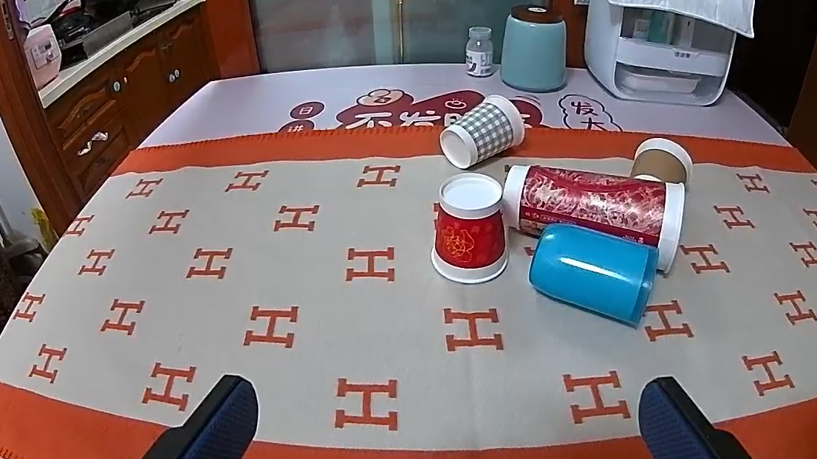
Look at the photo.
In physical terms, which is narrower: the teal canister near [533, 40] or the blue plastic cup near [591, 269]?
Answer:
The blue plastic cup
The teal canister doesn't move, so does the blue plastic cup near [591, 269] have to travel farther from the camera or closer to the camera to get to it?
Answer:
Farther
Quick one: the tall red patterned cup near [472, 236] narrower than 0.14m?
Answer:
Yes
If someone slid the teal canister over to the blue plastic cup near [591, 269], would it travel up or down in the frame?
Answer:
Down
